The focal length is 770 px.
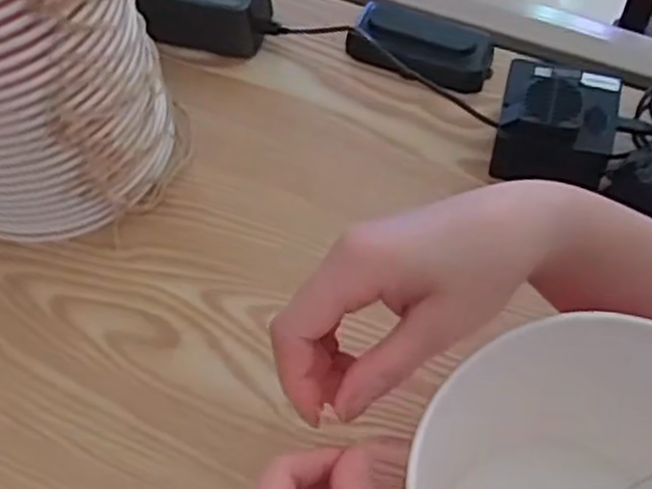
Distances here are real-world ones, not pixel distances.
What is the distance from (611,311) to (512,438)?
0.404 ft

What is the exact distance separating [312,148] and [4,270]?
0.721 feet

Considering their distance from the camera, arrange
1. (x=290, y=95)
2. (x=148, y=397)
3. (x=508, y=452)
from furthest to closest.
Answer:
1. (x=290, y=95)
2. (x=148, y=397)
3. (x=508, y=452)

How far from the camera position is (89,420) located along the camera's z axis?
456mm

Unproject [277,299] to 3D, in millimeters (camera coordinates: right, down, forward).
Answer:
(-30, 36, 493)

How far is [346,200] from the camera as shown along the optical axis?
0.529 meters

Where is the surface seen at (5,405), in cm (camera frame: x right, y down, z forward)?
(-18.9, 9.6, 46.2)

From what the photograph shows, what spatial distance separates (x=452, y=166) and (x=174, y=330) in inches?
8.75

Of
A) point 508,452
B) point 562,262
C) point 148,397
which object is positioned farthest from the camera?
point 148,397

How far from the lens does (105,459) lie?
44.2cm

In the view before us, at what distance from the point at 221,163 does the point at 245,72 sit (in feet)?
0.276

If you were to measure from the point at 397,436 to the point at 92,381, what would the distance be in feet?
0.613

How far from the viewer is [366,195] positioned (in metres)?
0.532

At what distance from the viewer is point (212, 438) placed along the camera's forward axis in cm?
44.7

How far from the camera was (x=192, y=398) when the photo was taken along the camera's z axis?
46.1cm

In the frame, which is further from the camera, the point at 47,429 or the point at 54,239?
the point at 54,239

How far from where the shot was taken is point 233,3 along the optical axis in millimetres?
575

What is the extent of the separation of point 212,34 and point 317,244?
7.51 inches

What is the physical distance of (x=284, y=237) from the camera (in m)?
0.514

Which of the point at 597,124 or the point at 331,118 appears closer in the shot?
the point at 597,124

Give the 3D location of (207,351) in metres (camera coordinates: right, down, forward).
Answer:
(-0.072, 0.067, 0.478)

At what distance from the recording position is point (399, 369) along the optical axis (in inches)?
11.82

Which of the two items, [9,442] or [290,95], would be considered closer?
[9,442]
